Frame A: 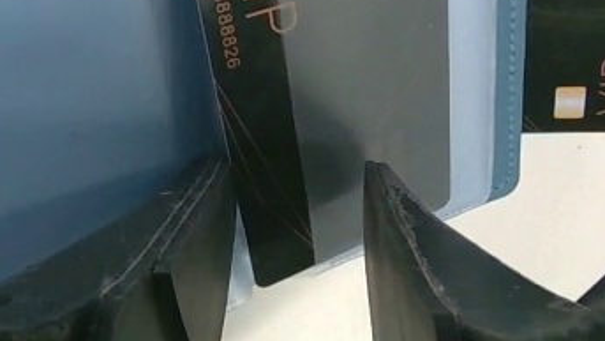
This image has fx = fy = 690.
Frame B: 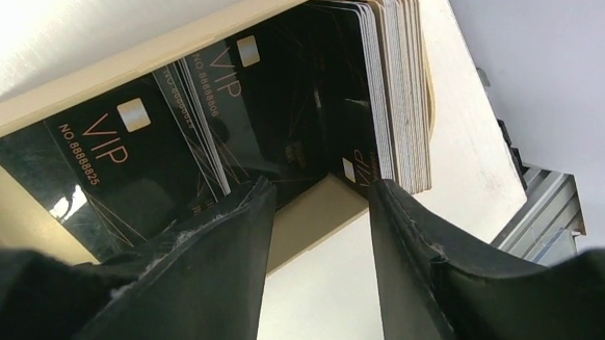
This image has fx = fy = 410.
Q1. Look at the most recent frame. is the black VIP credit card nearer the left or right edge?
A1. left

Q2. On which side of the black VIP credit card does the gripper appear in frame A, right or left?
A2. left

